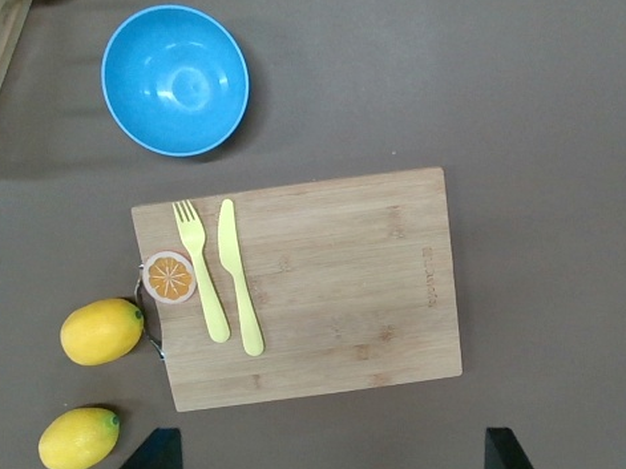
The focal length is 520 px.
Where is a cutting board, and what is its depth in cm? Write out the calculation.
Pixel: (346, 258)
Edge pixels: (157, 308), (452, 271)
Size in the image = sqrt((452 - 157)^2 + (308 - 271)^2) = 297 px
Physical size: about 32.3 cm
Depth = focal length * physical size / size in the image = 520 * 32.3 / 297 = 56.6 cm
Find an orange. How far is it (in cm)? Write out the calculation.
Pixel: (169, 279)
Edge pixels: (142, 277), (194, 277)
Size in the image = 194 - 142 = 52 px
Physical size: about 5.5 cm
Depth = focal length * physical size / size in the image = 520 * 5.5 / 52 = 55.0 cm
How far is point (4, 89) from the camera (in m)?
0.52
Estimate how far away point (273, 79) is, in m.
0.53
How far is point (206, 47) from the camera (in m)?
0.50
